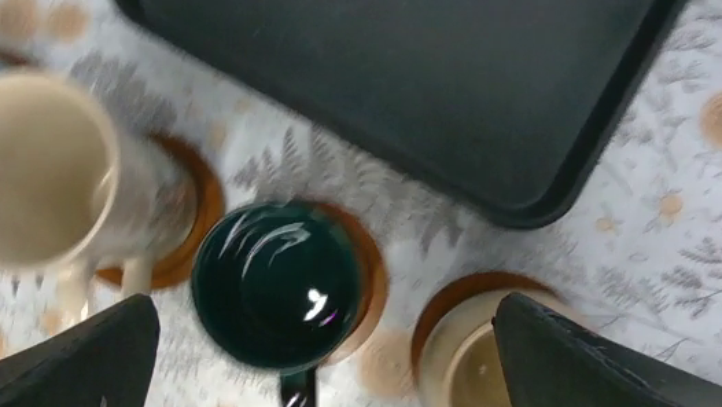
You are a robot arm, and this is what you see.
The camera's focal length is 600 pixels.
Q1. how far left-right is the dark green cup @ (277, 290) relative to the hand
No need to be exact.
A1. 3 cm left

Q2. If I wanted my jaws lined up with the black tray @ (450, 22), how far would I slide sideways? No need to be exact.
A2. 8 cm right

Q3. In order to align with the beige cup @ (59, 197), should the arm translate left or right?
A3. left

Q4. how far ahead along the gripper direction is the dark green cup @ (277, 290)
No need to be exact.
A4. 14 cm

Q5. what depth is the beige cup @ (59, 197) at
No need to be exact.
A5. 31 cm

